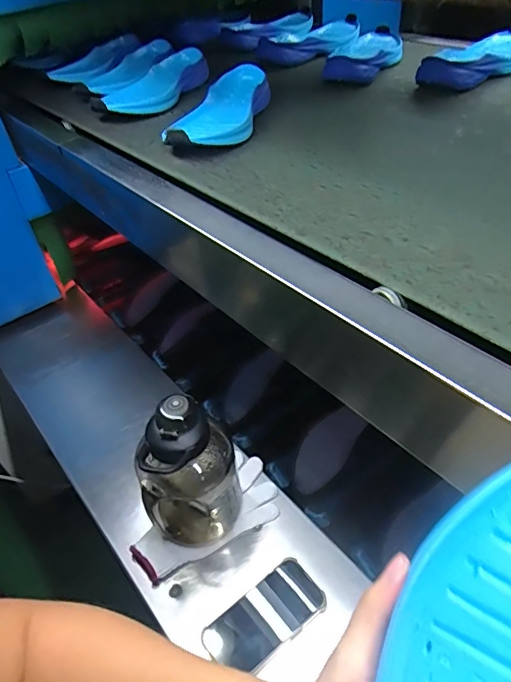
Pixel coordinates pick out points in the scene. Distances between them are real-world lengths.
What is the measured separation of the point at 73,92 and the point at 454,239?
671 mm

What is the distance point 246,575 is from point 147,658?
0.38m

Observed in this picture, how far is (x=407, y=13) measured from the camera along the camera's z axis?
127.0cm

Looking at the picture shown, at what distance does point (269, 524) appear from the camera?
0.67 m

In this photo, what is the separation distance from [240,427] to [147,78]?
61.9 cm

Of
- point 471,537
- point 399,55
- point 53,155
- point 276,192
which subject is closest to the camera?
point 471,537

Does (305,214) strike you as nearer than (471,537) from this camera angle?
No

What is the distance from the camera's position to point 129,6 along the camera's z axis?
890mm

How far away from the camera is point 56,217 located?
0.91 metres

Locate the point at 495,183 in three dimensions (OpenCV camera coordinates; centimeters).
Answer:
(26.1, -17.0, 51.5)

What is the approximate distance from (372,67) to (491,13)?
31.90 inches

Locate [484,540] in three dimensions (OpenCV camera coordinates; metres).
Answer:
(0.101, 0.088, 0.209)

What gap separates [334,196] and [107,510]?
1.774ft

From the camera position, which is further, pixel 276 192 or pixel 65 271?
pixel 65 271

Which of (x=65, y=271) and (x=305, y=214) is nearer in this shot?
(x=305, y=214)

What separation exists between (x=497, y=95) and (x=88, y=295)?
3.002 feet

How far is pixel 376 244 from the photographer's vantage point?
438mm

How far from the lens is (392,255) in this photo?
0.42 metres

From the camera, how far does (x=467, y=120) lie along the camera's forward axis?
64.7 cm

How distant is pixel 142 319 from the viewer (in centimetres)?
103.4

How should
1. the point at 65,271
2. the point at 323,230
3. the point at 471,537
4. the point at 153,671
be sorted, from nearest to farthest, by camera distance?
the point at 471,537 → the point at 153,671 → the point at 323,230 → the point at 65,271

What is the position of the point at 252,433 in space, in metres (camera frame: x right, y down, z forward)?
(-0.005, 0.162, 0.837)

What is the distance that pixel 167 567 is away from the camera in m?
0.63
